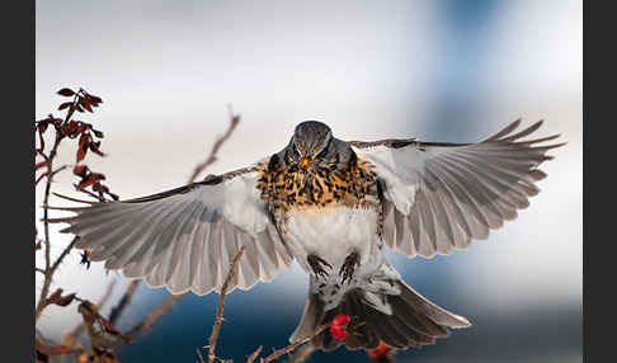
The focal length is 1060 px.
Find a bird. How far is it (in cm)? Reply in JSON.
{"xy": [328, 226], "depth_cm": 86.8}
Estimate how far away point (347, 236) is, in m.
0.873
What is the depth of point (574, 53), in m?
1.017
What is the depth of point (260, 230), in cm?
91.1
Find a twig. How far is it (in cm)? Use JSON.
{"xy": [47, 231], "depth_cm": 70.7}
